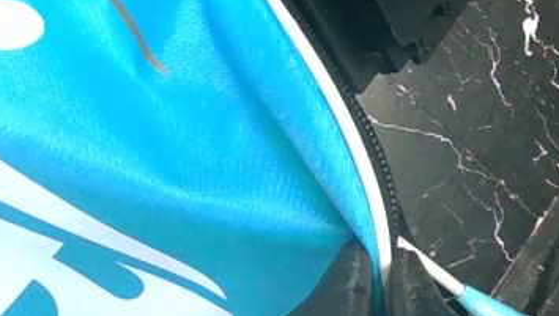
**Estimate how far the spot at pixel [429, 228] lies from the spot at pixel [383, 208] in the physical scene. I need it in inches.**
about 8.8 in

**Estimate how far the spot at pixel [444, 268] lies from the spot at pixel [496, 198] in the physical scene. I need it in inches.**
about 1.9 in

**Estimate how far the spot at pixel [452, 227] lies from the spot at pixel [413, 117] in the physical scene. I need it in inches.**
about 2.5 in

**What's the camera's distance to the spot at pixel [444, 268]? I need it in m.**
about 0.357 m

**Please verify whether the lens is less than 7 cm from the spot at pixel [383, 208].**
no

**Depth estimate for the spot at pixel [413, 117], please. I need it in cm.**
about 34.3 cm

